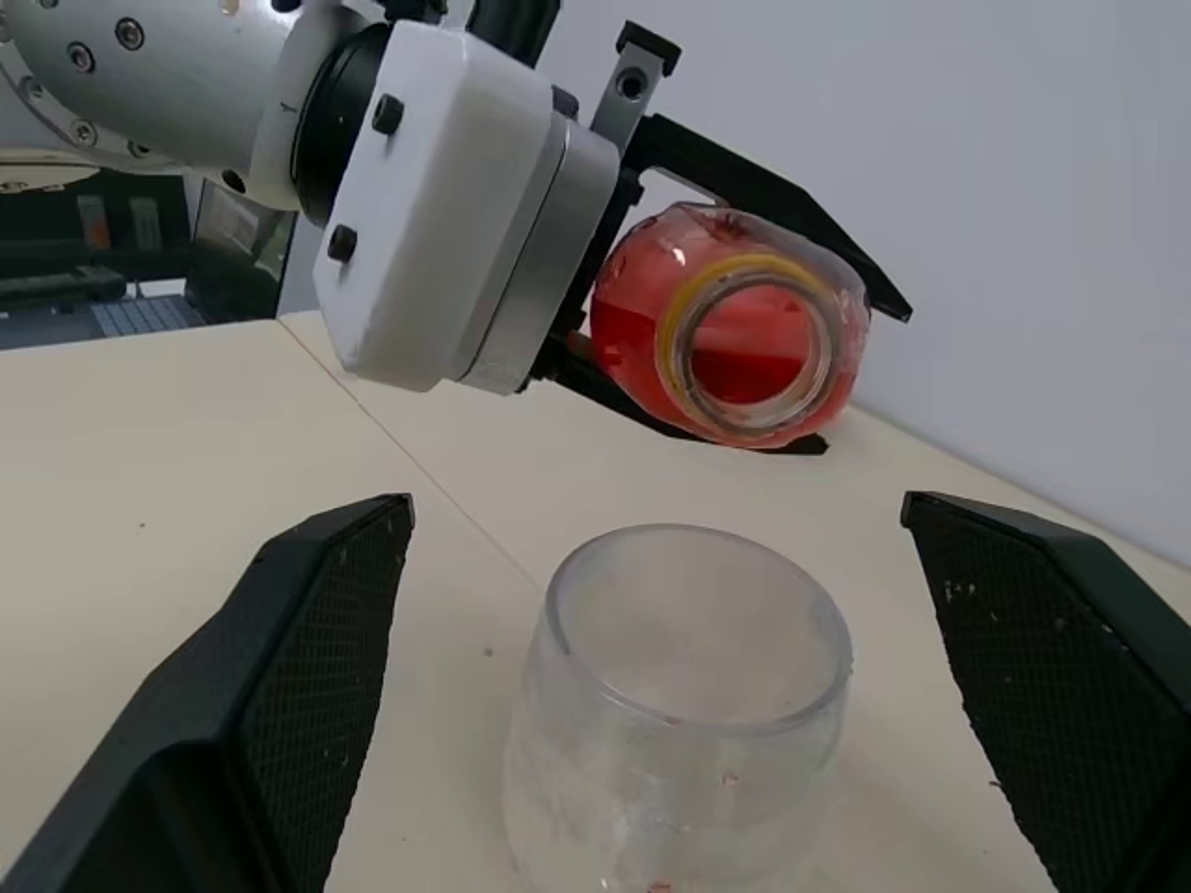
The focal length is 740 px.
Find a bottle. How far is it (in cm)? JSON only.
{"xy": [730, 373], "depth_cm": 14.3}
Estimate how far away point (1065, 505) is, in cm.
56.8
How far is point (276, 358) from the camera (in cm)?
59.9
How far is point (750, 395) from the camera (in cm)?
14.5
